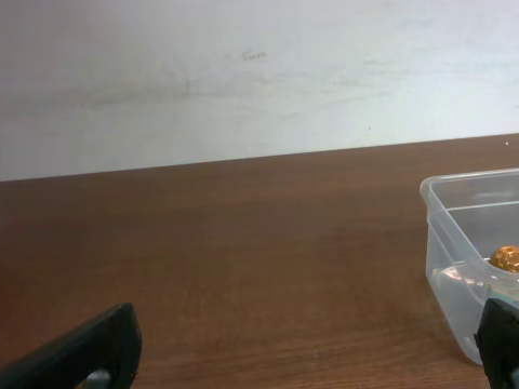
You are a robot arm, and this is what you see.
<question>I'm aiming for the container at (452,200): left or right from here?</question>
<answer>right</answer>
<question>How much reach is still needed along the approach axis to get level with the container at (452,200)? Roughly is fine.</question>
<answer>around 211 millimetres</answer>
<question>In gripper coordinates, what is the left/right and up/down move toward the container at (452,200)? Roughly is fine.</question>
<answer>right: 126 millimetres, then down: 71 millimetres</answer>
